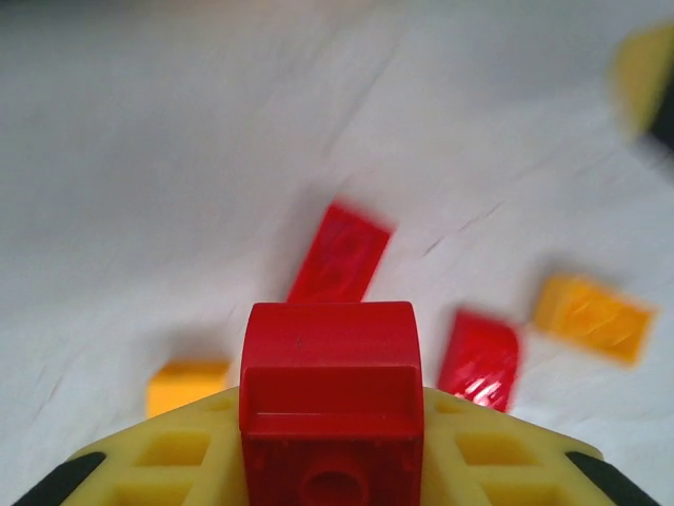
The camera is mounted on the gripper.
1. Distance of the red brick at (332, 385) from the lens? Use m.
0.07 metres
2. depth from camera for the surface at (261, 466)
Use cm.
7 centimetres
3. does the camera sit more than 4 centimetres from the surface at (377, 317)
Yes
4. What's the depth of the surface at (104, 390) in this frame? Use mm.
197 millimetres
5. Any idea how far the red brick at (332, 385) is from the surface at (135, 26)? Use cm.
21 centimetres
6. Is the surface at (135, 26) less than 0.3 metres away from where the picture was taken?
Yes
